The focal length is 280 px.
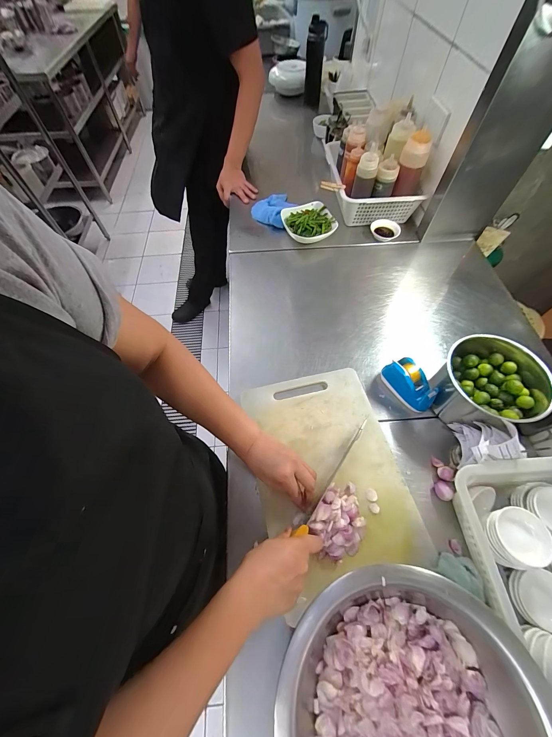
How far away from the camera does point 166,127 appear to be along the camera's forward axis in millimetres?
1132

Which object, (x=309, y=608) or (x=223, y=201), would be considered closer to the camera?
(x=309, y=608)

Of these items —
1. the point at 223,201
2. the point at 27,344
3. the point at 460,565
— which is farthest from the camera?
the point at 223,201

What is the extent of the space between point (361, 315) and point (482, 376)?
0.290 meters

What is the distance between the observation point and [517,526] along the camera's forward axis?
1.359ft

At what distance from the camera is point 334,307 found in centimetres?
72.0

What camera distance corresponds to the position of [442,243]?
836 millimetres

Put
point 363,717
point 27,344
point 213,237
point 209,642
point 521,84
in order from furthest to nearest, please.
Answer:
point 213,237
point 521,84
point 363,717
point 209,642
point 27,344

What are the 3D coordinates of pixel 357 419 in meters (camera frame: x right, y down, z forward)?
(0.165, 0.103, 0.561)

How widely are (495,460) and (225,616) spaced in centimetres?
44.3

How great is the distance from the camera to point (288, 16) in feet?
4.545

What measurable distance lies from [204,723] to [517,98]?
1.909 meters

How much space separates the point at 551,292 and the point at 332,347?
4.670 feet

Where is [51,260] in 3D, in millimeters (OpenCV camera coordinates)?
(-178, -85, 219)

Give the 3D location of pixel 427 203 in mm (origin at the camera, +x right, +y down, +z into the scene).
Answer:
(435, -475, 793)

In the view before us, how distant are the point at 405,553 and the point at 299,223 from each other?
0.824 m

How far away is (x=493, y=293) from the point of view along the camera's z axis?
724 millimetres

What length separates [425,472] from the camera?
0.521m

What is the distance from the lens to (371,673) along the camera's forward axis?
345mm

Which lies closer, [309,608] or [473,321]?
[309,608]

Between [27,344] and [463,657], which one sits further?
[463,657]

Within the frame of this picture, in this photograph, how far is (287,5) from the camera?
4.793ft

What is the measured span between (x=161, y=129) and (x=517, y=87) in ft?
4.000
